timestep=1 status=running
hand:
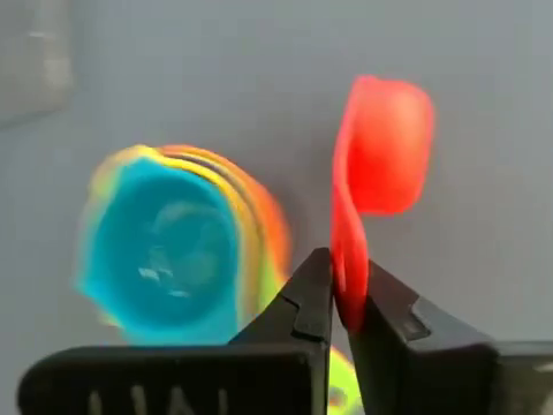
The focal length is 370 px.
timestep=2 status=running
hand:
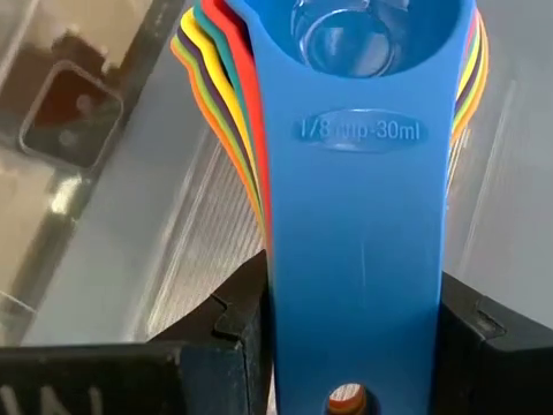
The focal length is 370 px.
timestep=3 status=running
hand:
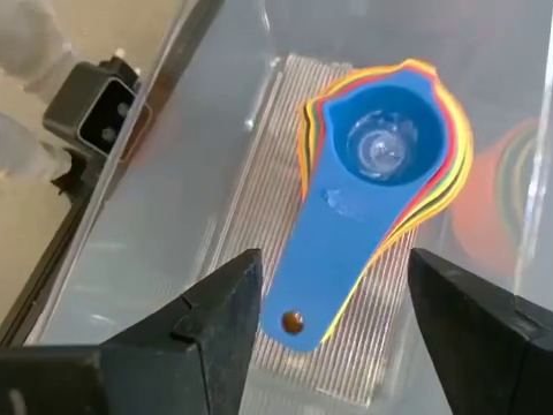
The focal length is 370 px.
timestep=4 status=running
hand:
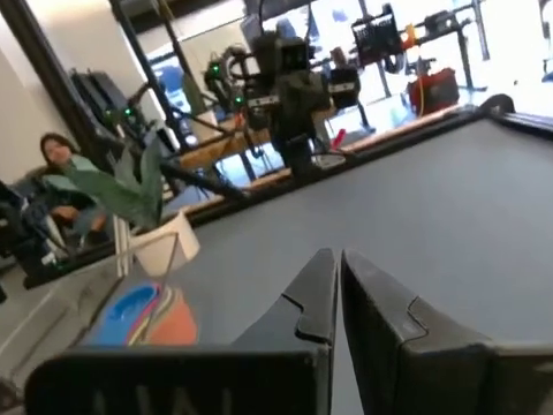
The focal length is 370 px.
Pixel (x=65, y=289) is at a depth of 77.9cm.
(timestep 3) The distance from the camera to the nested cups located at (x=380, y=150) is 15.5cm.
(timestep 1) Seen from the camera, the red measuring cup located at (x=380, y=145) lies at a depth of 13.8cm.
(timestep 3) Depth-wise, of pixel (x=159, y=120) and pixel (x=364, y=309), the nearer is pixel (x=364, y=309).
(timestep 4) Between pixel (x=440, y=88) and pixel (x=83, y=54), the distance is 369.7cm.
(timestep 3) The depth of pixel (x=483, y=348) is 6.8cm.
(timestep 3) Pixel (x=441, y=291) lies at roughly 8.3cm from the camera.
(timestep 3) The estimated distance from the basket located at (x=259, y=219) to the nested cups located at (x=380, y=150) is 10.3cm.
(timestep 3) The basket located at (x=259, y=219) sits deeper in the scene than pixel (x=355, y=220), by 9.1cm.
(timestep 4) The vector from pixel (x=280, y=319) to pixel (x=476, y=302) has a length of 30.6cm.
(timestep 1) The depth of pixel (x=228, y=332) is 14.7cm.
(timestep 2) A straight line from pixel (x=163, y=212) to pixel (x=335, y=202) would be 14.7cm long.
